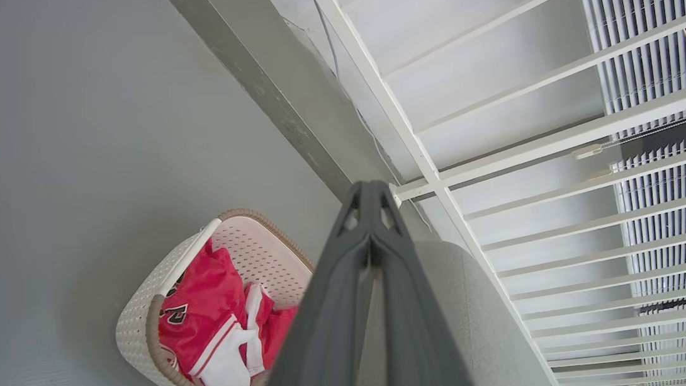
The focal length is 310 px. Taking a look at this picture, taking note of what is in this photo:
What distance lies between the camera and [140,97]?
501mm

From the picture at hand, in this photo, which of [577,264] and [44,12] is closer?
[44,12]

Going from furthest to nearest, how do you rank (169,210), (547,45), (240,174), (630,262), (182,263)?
(630,262), (547,45), (240,174), (169,210), (182,263)

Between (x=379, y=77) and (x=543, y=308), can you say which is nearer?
(x=379, y=77)

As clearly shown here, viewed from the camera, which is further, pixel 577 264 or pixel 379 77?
pixel 577 264

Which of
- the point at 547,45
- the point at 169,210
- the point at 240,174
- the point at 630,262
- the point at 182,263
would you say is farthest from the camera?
the point at 630,262

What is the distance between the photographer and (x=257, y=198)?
64.8 cm

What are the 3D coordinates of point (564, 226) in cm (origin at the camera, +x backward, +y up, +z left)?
(-104.8, -11.9, -78.4)

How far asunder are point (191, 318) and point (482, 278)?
22.70 inches

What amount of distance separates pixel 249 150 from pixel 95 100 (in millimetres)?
277

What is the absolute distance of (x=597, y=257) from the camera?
106.2cm

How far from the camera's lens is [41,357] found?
32.9 centimetres

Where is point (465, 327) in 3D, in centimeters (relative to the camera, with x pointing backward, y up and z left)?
(-56.0, -24.4, -22.2)

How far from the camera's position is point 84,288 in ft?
1.24

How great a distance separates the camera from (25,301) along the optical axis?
332mm

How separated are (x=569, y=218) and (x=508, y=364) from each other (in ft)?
2.25

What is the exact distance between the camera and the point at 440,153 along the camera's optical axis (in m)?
1.12

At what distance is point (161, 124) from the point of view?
20.44 inches

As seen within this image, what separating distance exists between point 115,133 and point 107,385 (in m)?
0.33

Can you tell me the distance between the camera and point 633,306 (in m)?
1.18

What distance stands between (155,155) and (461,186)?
3.369 feet

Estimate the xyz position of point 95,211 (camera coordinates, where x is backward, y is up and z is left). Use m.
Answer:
(-0.409, -0.025, 0.323)

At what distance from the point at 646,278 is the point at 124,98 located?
163.9cm
